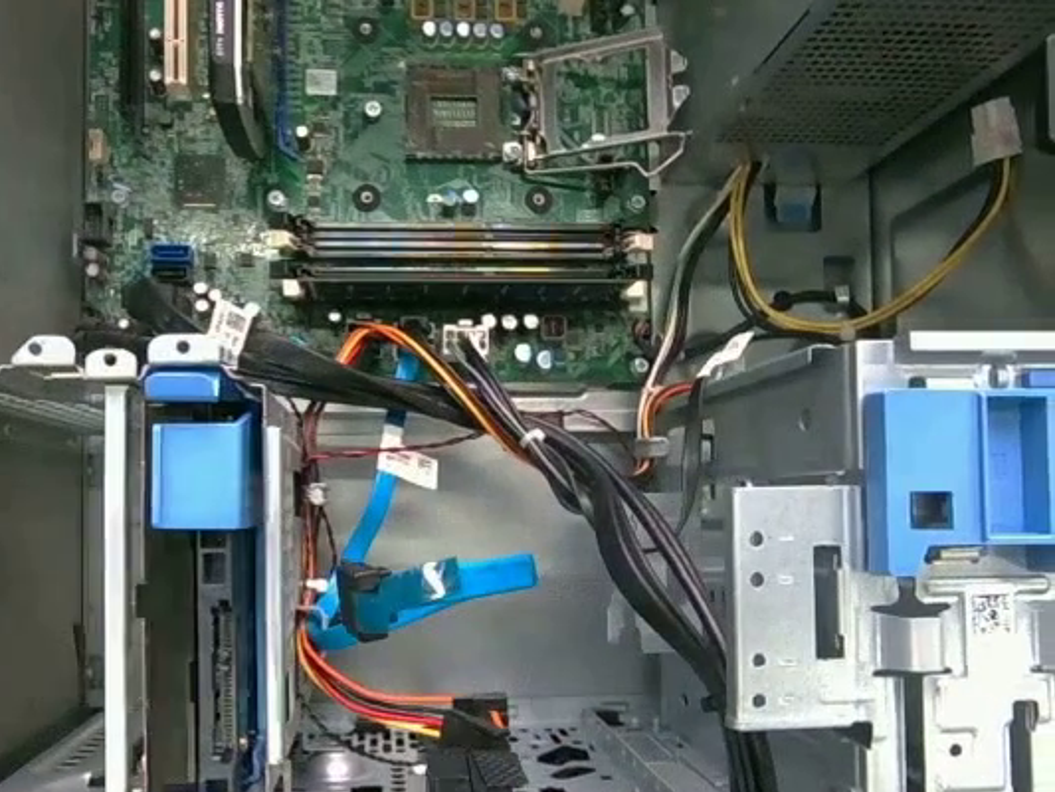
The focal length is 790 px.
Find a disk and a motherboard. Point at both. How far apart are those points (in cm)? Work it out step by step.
Disk: at (210, 634), depth: about 19.7 cm
Motherboard: at (444, 161), depth: about 34.0 cm
Gap in the image plane: about 18.9 cm
Depth gap = 34.0 - 19.7 = 14.3 cm
Total distance = sqrt(gap in the image plane^2 + depth gap^2) = sqrt(18.9^2 + 14.3^2) = 23.7 cm
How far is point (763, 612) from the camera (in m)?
0.194
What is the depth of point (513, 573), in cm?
22.8
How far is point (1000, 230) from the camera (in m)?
0.276
